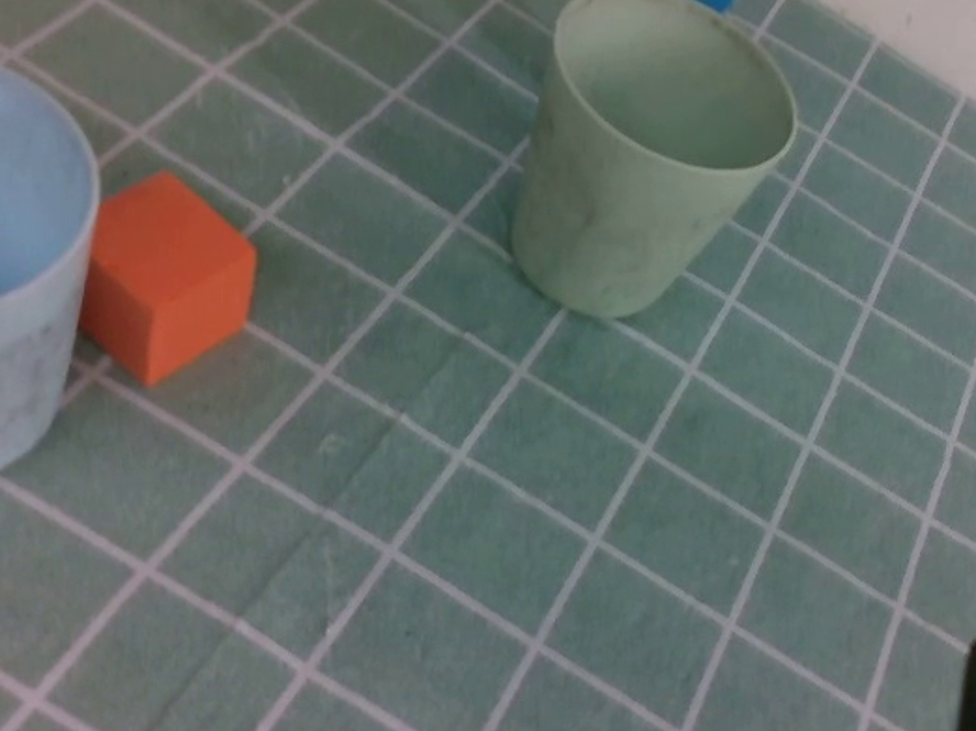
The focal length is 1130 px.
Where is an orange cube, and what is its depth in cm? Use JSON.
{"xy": [169, 290], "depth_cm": 29.8}
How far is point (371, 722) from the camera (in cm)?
29.4
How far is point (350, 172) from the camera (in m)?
0.39
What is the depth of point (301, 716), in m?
0.29
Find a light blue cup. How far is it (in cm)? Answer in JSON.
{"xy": [47, 159], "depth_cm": 26.6}
